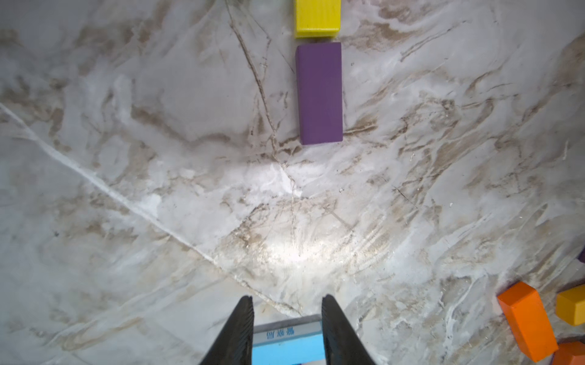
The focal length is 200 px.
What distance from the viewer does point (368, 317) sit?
0.205 m

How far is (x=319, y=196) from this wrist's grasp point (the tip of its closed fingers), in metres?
0.092

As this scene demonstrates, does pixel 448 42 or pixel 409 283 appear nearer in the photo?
pixel 448 42

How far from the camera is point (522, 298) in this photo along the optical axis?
0.200m

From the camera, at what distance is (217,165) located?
15.9 centimetres

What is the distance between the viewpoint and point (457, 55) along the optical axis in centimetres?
15.6

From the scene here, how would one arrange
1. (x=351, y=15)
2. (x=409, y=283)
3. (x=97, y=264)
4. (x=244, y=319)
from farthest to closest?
(x=409, y=283), (x=97, y=264), (x=351, y=15), (x=244, y=319)

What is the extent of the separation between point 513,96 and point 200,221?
272 mm

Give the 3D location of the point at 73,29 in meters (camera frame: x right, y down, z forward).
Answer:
(-0.138, -0.097, 0.132)

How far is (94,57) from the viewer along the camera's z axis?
0.136 meters

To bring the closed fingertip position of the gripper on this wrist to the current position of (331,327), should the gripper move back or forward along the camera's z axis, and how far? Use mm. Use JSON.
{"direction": "back", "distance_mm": 22}

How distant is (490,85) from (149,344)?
1.182ft

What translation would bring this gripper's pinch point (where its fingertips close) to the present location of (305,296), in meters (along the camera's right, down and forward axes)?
(0.016, 0.044, 0.097)

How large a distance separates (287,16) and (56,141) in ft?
0.596

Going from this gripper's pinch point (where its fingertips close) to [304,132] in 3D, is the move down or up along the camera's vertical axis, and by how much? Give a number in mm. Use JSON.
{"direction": "up", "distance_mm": 88}

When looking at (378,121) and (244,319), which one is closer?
(244,319)

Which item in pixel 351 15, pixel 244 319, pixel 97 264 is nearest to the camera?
pixel 244 319

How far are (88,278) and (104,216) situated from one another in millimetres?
55

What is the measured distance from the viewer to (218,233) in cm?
17.1

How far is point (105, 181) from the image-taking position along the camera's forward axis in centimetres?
15.4

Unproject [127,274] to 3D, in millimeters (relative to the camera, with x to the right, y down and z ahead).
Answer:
(-135, 68, 173)

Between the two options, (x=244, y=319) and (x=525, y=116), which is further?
(x=525, y=116)

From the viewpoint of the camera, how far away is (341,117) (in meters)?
0.145

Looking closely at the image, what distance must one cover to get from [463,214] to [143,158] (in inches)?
10.80

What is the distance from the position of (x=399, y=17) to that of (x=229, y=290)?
24.3cm

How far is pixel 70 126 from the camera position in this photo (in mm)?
144

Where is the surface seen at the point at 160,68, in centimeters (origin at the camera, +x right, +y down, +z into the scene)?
(-8.8, -7.8, 14.1)
